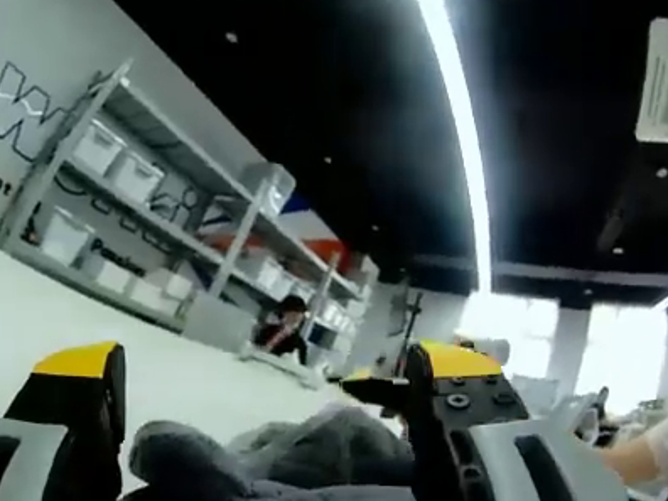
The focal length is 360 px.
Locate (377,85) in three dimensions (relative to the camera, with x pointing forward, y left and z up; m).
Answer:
(2.563, -0.373, 1.256)

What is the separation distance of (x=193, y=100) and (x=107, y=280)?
1.861m

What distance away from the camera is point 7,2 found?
114.8 cm

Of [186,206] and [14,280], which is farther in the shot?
[186,206]

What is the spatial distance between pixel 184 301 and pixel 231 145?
68.40 inches

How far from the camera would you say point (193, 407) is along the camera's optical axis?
38.4cm

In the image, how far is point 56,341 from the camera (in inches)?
12.32

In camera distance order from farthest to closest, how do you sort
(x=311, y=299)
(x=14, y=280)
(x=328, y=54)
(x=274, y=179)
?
(x=311, y=299) > (x=274, y=179) > (x=328, y=54) > (x=14, y=280)

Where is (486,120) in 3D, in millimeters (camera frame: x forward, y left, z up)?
(2675, -1324, 1010)

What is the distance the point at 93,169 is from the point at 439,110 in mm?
2537

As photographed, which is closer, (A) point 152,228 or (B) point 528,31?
(B) point 528,31

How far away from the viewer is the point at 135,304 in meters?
2.101

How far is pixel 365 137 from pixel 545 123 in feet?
5.511

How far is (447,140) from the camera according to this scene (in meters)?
2.982

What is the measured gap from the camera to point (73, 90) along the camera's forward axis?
6.130 ft

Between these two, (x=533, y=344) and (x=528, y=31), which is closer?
(x=528, y=31)

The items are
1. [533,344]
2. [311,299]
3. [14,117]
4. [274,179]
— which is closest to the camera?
[14,117]

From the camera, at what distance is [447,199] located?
12.677ft

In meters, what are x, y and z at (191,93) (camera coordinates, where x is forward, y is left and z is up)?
(2.845, 1.277, 1.419)

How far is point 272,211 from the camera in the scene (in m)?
3.189

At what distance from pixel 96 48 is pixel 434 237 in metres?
4.480

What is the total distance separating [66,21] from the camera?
1.635 metres

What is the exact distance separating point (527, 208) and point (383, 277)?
10.419ft
